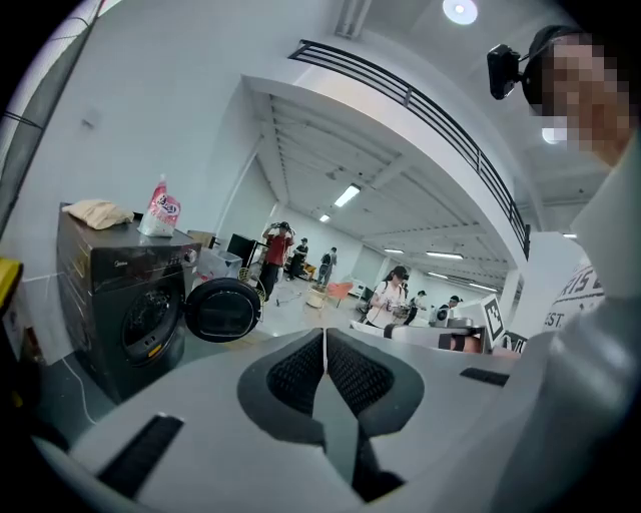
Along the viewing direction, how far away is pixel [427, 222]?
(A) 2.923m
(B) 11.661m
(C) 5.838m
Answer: A
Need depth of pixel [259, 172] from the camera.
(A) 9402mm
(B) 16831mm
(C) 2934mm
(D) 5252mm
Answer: C
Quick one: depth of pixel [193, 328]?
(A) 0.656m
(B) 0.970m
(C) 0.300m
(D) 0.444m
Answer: A
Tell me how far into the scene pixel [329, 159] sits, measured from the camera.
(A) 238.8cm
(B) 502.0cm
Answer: A
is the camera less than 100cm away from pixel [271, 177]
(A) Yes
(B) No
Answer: B
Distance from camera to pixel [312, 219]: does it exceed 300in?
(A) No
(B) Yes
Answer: A
